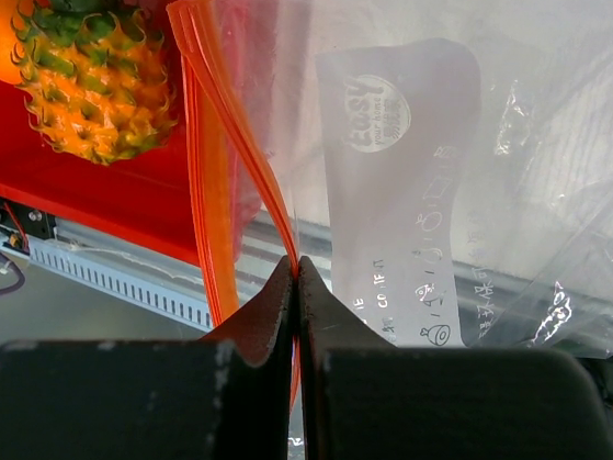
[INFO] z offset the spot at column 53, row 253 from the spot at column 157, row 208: 127 mm
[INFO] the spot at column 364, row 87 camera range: 287 mm
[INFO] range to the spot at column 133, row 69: 274 mm
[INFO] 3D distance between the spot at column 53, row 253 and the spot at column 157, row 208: 220 mm
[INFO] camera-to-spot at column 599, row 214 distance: 279 mm
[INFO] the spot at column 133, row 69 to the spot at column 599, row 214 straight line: 322 mm
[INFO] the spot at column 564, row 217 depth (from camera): 287 mm
